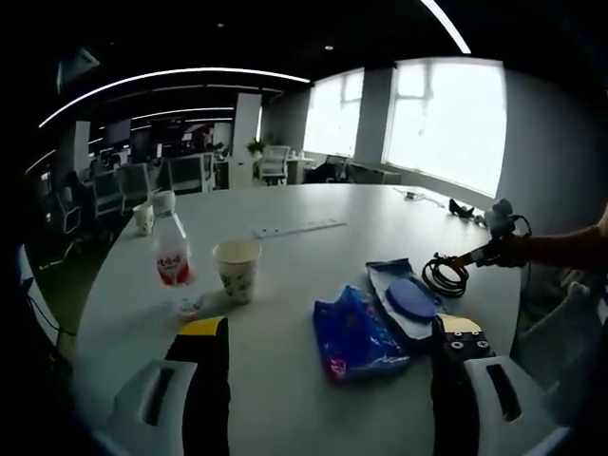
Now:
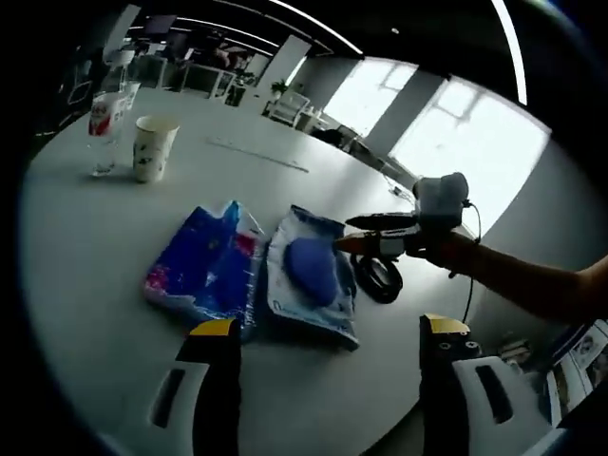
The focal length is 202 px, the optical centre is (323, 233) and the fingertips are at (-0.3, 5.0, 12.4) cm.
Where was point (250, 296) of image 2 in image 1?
[393, 340]
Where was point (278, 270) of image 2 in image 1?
[395, 314]
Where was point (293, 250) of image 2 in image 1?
[393, 296]
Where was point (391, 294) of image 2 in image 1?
[462, 287]
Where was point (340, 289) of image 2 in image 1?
[432, 304]
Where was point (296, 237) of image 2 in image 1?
[387, 285]
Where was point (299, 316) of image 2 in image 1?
[428, 333]
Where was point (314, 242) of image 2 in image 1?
[399, 283]
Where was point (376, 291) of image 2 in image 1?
[451, 291]
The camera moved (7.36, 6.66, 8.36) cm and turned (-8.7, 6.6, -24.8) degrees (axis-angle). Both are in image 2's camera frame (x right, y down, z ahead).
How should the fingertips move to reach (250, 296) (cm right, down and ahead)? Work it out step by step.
Match in image 1: (393, 340)
Lens distortion: too large to triangulate
Depth by eye ≈ 17.6 cm
Right of the camera ≈ -7.0 cm
Down from the camera ≈ 6.0 cm
Offset = (right, down, depth) - fingertips = (-7.0, 6.0, 17.6) - (-0.3, 5.0, 12.4) = (-6.7, 1.0, 5.2) cm
Would the fingertips close on that exact spot? no
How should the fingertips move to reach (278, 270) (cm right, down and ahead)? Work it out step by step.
Match in image 1: (395, 314)
Lens distortion: too large to triangulate
Depth by eye ≈ 21.1 cm
Right of the camera ≈ -4.9 cm
Down from the camera ≈ 3.9 cm
Offset = (right, down, depth) - fingertips = (-4.9, 3.9, 21.1) - (-0.3, 5.0, 12.4) = (-4.6, -1.1, 8.7) cm
Would the fingertips close on that exact spot? no
